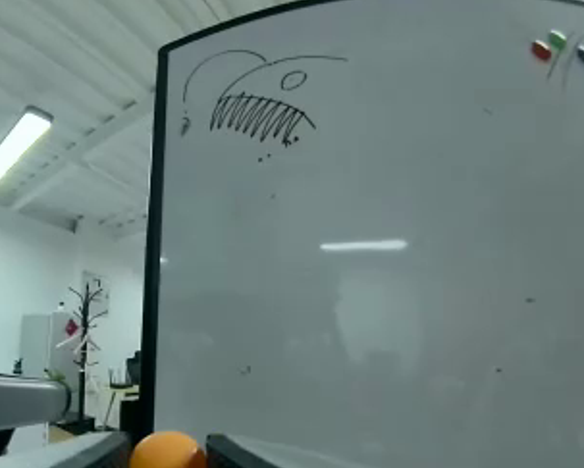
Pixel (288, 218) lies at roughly 32 cm from the camera.
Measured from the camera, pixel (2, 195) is 216 cm away.
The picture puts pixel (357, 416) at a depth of 24 cm.
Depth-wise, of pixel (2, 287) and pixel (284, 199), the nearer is pixel (284, 199).
